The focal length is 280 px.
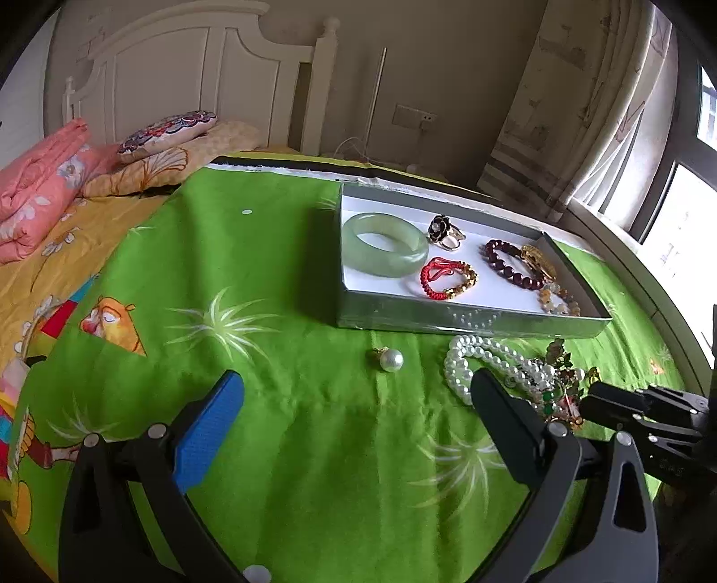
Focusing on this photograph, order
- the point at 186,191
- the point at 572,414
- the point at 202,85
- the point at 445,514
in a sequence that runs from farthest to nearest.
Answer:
the point at 202,85, the point at 186,191, the point at 572,414, the point at 445,514

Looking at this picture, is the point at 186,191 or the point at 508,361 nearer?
the point at 508,361

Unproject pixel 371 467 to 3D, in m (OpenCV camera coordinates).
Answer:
(0.007, 0.083, 0.114)

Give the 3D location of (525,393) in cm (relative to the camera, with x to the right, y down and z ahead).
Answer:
(11.5, 6.7, 15.6)

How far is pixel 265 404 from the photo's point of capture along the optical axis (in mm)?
128

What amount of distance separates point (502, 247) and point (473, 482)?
27.0 cm

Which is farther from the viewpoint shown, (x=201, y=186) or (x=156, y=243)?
(x=201, y=186)

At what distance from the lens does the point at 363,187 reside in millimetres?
281

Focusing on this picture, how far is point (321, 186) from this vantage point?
13.35 inches

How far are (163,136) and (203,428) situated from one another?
34.41 inches

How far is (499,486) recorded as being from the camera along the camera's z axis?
0.362ft

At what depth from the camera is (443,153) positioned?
991mm

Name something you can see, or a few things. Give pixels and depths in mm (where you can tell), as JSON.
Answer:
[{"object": "white headboard", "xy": [201, 67]}, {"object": "pearl necklace", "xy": [488, 358]}, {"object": "curtain", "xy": [573, 112]}, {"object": "grey tray", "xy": [470, 319], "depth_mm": 176}]

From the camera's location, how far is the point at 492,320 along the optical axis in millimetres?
178

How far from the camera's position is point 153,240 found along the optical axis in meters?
0.201

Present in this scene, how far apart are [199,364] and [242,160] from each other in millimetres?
364

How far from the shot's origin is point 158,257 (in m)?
0.186

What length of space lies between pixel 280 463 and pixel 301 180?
33.1cm
